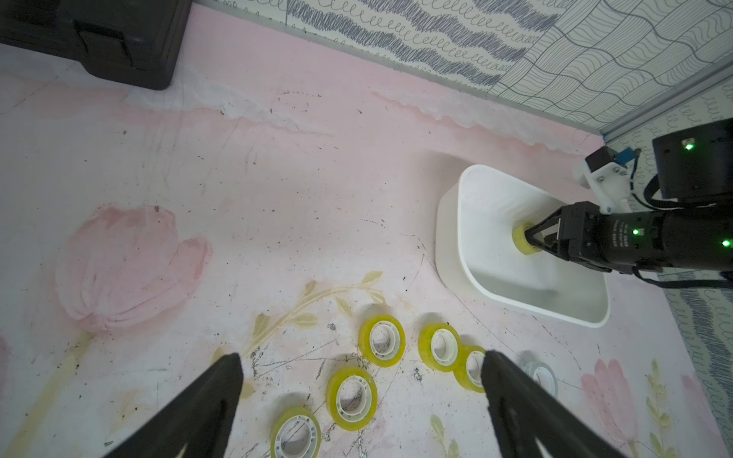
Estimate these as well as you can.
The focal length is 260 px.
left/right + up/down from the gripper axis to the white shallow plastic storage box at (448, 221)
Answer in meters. right by 0.107 meters, then down by 0.055 meters
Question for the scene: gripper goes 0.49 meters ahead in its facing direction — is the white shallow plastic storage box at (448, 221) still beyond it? no
